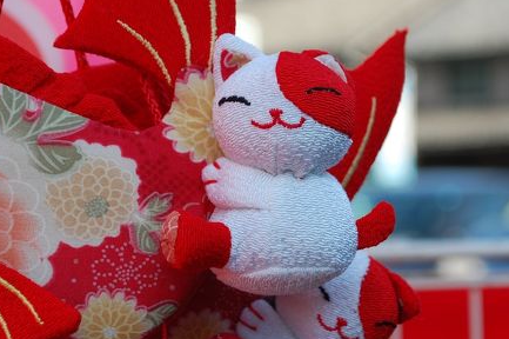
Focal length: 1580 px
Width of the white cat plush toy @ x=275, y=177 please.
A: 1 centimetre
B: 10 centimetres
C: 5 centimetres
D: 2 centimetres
C

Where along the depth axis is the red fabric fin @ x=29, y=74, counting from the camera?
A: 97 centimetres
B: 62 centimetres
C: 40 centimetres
C

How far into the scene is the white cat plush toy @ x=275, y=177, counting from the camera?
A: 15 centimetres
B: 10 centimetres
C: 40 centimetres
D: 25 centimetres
C

